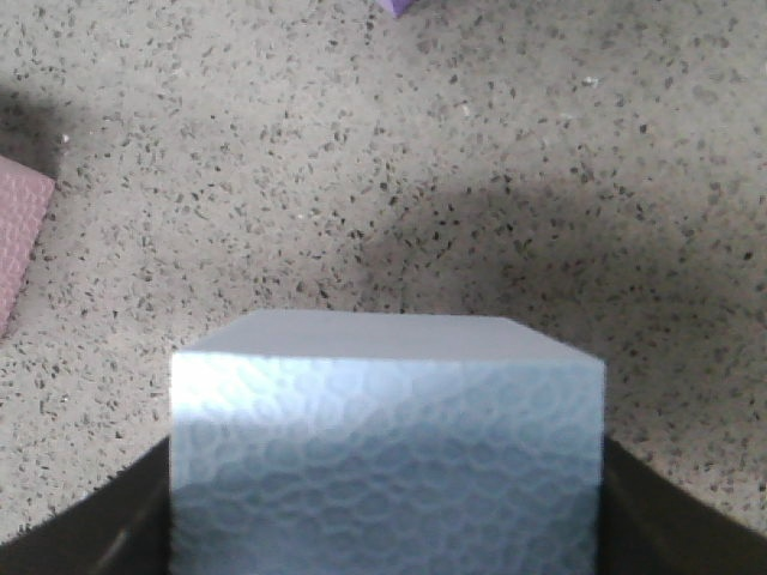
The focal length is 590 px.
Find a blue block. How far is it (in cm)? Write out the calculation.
Position in the image: (348, 443)
Edge pixels: (171, 442), (601, 442)
Size in the image = 601 − 171 = 430 px
Physical size ≈ 6.1 cm
Distance = focal length × physical size / size in the image = 590 × 6.1 / 430 = 8.4 cm
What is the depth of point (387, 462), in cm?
8.5
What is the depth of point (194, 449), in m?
0.082
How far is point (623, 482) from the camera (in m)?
0.081
